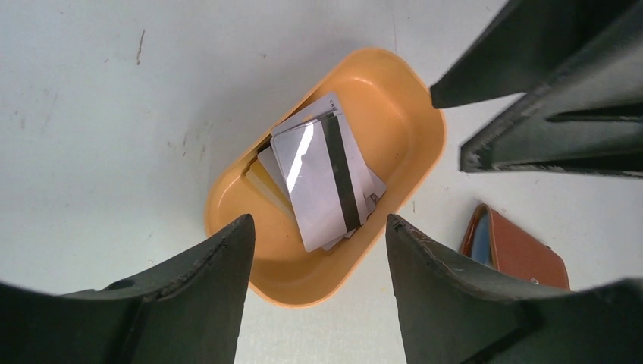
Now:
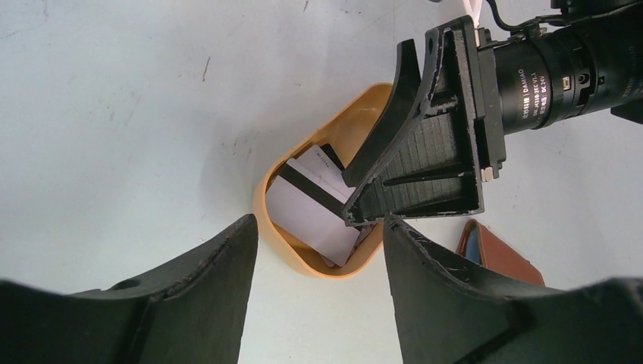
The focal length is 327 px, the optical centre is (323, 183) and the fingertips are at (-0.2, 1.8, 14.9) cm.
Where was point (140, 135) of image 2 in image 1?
[63, 144]
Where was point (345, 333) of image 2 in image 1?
[326, 347]
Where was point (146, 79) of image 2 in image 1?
[63, 70]
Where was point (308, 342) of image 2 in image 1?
[283, 360]
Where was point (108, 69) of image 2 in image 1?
[8, 62]
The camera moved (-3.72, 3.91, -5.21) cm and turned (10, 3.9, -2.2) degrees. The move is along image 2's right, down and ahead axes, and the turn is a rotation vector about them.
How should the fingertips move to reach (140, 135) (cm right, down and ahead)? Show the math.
In image 1: (63, 144)
Lens distortion: small
With the camera's turn undone = (63, 144) rotated by (-10, -3.9, 2.2) degrees = (28, 190)
Shift in x = 28 - 140 = -112 px
Pixels from centre = 28 - 323 = -295 px
Depth = (focal length × move right - pixels from centre × move ahead) / shift = (327 × (-3.72) - (-295) × (-5.21)) / (-112) = (-1216.44 - 1536.95) / (-112) = -2753.39 / (-112) = 24.6 cm
Right of the camera = (x - centre x) × depth / focal length = (140 - 323) × 24.6 / 327 = -13.8 cm
Down from the camera = (y - centre y) × depth / focal length = (135 - 183) × 24.6 / 327 = -3.6 cm
From the fingertips = (right, down, depth) - fingertips = (-13.8, -3.6, 24.6) - (-0.2, 1.8, 14.9) = (-13.6, -5.4, 9.7) cm
Is that point where the fingertips would close? no
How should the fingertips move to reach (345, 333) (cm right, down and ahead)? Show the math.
In image 1: (326, 347)
Lens distortion: small
With the camera's turn undone = (326, 347) rotated by (-10, -3.9, 2.2) degrees = (295, 426)
Shift in y = 426 - 333 = 93 px
Pixels from centre = 426 - 183 = 243 px
Depth = (focal length × move down - pixels from centre × move ahead) / shift = (327 × 3.91 - 243 × (-5.21)) / 93 = (1278.57 - (-1266.03)) / 93 = 2544.6 / 93 = 27.4 cm
Right of the camera = (x - centre x) × depth / focal length = (345 - 323) × 27.4 / 327 = 1.8 cm
Down from the camera = (y - centre y) × depth / focal length = (333 - 183) × 27.4 / 327 = 12.6 cm
From the fingertips = (right, down, depth) - fingertips = (1.8, 12.6, 27.4) - (-0.2, 1.8, 14.9) = (2.0, 10.8, 12.5) cm
Is that point where the fingertips would close? no
